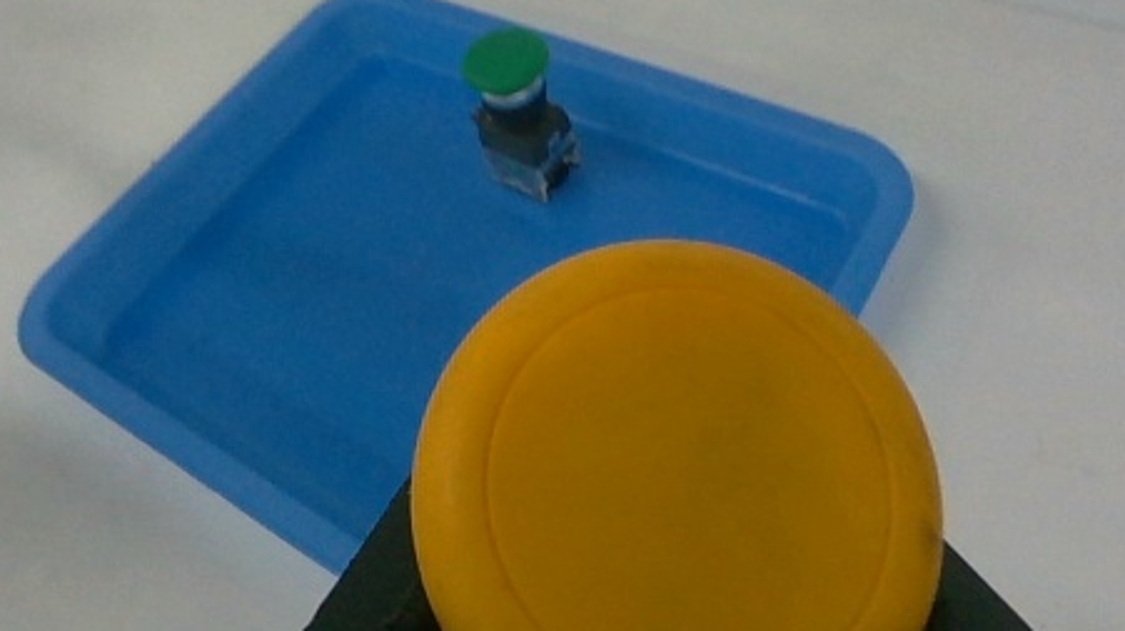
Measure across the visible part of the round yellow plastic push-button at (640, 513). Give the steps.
Real size ≈ 3.8 cm
Edge pixels: (415, 513), (939, 513)
Apparent size = 939 - 415 = 524 px
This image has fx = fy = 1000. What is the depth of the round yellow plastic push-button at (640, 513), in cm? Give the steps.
Distance from the camera = focal length · real size / apparent size = 1000 · 3.8 / 524 = 7.3 cm
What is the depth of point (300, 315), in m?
0.450
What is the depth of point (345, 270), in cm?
46.0
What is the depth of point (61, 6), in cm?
64.7
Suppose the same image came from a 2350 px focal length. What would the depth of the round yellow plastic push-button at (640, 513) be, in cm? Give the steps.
Distance from the camera = focal length · real size / apparent size = 2350 · 3.8 / 524 = 17.0 cm
